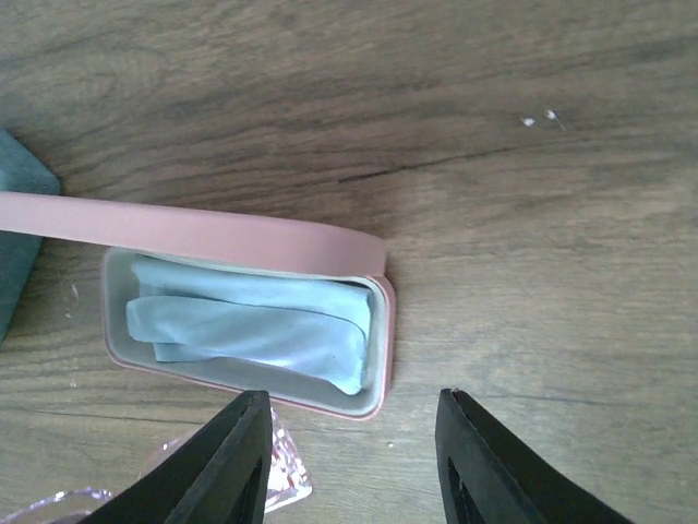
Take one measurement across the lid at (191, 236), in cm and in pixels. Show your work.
Physical span ≈ 1.4 cm
Opposite edges: (189, 256), (195, 210)
Apparent span = sqrt((195 - 189)^2 + (256 - 210)^2) = 46 px
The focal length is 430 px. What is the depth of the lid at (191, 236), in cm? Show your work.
Depth = focal length * physical span / apparent span = 430 * 1.4 / 46 = 13.1 cm
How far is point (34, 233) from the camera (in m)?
0.152
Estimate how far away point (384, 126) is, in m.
0.185
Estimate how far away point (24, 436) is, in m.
0.305
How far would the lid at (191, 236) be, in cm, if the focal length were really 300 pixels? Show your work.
Depth = focal length * physical span / apparent span = 300 * 1.4 / 46 = 9.1 cm
